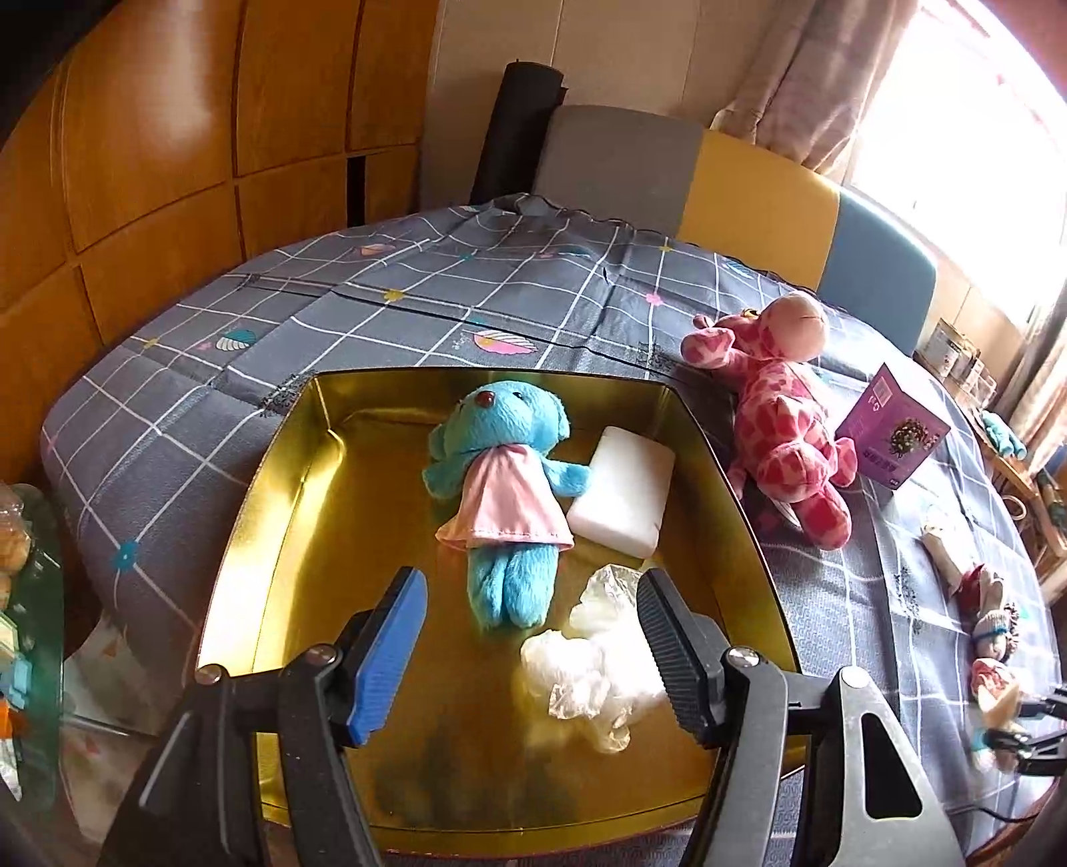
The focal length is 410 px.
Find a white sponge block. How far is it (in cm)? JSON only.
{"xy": [623, 501], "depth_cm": 25.3}
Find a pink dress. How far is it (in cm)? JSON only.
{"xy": [501, 486], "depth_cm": 22.3}
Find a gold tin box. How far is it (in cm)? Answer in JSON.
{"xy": [280, 506], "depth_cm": 22.1}
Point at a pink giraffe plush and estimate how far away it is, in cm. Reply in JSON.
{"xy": [780, 427], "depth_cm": 25.7}
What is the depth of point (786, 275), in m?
0.766
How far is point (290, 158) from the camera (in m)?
0.617
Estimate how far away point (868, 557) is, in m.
0.268
